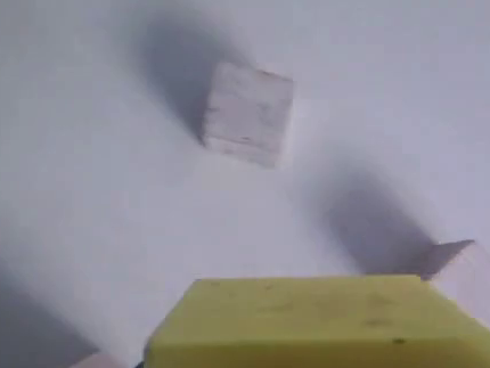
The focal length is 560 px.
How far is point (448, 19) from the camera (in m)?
0.342
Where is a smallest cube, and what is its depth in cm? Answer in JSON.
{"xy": [248, 106], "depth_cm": 27.5}
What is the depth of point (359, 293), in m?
0.125
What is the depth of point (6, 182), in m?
0.295
